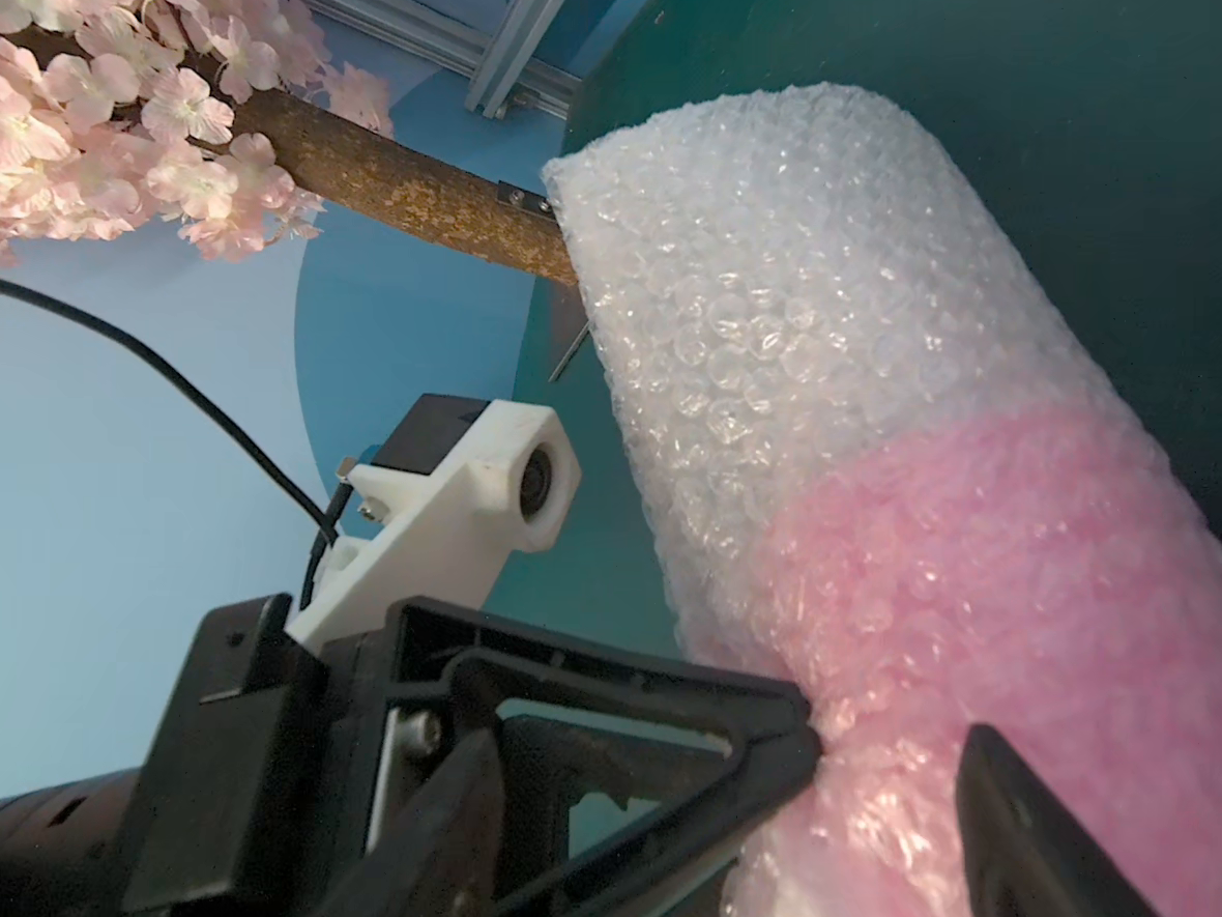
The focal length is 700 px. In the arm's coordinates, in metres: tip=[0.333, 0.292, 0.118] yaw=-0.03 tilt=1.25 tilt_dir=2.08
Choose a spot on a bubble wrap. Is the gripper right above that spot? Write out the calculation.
Bubble wrap: pixel (792, 286)
Spot straight below the gripper: (880, 799)
Offset right in the picture ≈ -0.011 m
Offset up in the picture ≈ 0.095 m
Picture right, in the arm's axes = (cos(yaw), sin(yaw)) = (cos(-0.03), sin(-0.03)) = (1.000, -0.030)
Picture up, in the arm's axes = (-sin(yaw), cos(yaw)) = (0.030, 1.000)
Move = offset right · picture right + offset up · picture up = -0.011 · (1.000, -0.030) + 0.095 · (0.030, 1.000) = (-0.008, 0.095) m
New position = tip + move = (0.333, 0.292) + (-0.008, 0.095) = (0.325, 0.387) m
Length of the move = √((-0.008)² + 0.095²) = 0.095 m
Lined up (within 0.02 m)? 0.095 ≥ 0.02, so no
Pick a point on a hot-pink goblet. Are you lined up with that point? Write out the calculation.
Hot-pink goblet: pixel (1010, 575)
Spot straight below the gripper: (880, 799)
Offset right in the picture ≈ 0.018 m
Offset up in the picture ≈ 0.031 m
Picture right, in the arm's axes = (cos(yaw), sin(yaw)) = (cos(-0.03), sin(-0.03)) = (1.000, -0.030)
Picture up, in the arm's axes = (-sin(yaw), cos(yaw)) = (0.030, 1.000)
Move = offset right · picture right + offset up · picture up = 0.018 · (1.000, -0.030) + 0.031 · (0.030, 1.000) = (0.019, 0.030) m
New position = tip + move = (0.333, 0.292) + (0.019, 0.030) = (0.352, 0.322) m
Length of the move = √(0.019² + 0.030²) = 0.036 m
Lined up (within 0.02 m)? 0.036 ≥ 0.02, so no
